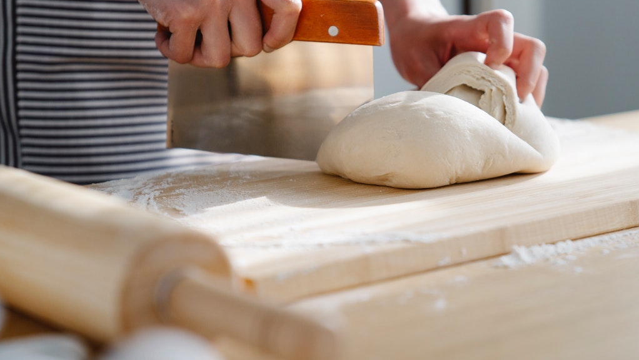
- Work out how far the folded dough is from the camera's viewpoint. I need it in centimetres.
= 72.9
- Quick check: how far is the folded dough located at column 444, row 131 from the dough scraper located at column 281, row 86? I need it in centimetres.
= 13.6
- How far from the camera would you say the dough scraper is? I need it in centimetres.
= 79.6
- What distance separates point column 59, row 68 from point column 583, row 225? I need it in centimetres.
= 41.9
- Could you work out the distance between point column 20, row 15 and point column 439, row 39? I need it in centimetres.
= 31.8
